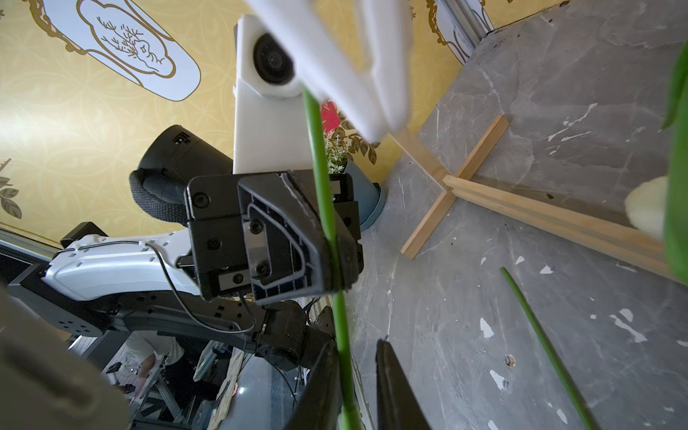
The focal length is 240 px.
[request] Camera distance of the spot at 105,65 (centimetres)?
[reply] 47.6 cm
[request] Camera distance of the spot at 259,339 (centimetres)?
[reply] 37.5 cm
[request] Camera distance of the spot at 483,101 (centimetres)?
[reply] 48.4 cm
